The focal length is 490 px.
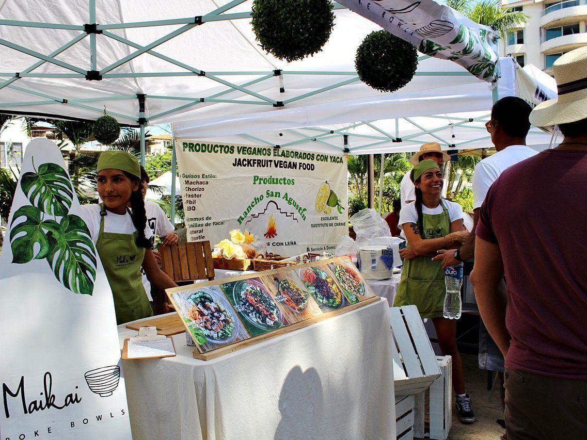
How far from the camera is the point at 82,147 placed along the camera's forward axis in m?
29.9

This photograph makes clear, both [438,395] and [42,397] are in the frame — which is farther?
[438,395]

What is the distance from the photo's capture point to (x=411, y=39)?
2.75 meters

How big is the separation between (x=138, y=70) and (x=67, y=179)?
3535mm

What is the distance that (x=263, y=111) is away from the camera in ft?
19.7

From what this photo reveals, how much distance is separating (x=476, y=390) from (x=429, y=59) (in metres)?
3.02

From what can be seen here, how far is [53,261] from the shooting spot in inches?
78.8

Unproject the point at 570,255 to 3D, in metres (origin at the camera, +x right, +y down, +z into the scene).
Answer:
(0.74, 0.09, 1.31)

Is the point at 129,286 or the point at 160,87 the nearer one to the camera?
the point at 129,286

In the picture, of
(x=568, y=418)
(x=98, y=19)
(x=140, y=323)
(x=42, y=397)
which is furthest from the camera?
(x=98, y=19)

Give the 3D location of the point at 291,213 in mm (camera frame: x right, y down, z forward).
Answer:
(-26, -111, 8117)

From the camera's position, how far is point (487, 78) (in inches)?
150

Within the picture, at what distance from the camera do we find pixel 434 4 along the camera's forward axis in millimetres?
2516

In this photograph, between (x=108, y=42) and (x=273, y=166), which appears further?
(x=273, y=166)

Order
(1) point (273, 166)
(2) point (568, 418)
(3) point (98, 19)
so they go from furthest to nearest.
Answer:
(1) point (273, 166)
(3) point (98, 19)
(2) point (568, 418)

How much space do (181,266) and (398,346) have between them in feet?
5.98

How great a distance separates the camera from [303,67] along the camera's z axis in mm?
5242

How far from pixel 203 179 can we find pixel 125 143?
11292mm

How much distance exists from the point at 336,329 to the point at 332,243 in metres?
6.38

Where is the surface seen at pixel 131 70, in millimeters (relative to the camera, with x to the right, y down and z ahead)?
(-1748, -1614, 5284)

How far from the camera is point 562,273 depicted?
132 cm

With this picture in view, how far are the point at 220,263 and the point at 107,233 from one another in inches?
105

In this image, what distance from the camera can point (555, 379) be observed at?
1.32 meters
